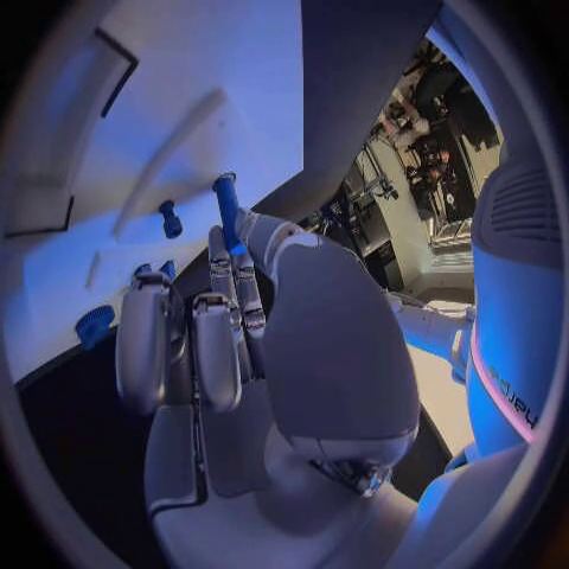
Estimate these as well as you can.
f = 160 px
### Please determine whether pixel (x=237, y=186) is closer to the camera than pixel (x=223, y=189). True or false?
false

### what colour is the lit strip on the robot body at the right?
pink

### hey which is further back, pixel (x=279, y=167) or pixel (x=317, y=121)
In this photo, of pixel (x=279, y=167) and pixel (x=317, y=121), the more distant one is pixel (x=279, y=167).

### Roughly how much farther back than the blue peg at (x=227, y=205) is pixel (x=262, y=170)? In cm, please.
From the camera, pixel (x=262, y=170) is more distant than the blue peg at (x=227, y=205) by 3.8cm.

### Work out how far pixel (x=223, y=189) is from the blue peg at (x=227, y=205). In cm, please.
The distance separating pixel (x=223, y=189) and the blue peg at (x=227, y=205) is roughly 1.2cm.

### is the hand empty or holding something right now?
holding something

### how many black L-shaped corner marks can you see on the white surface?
There are two black corner marks.

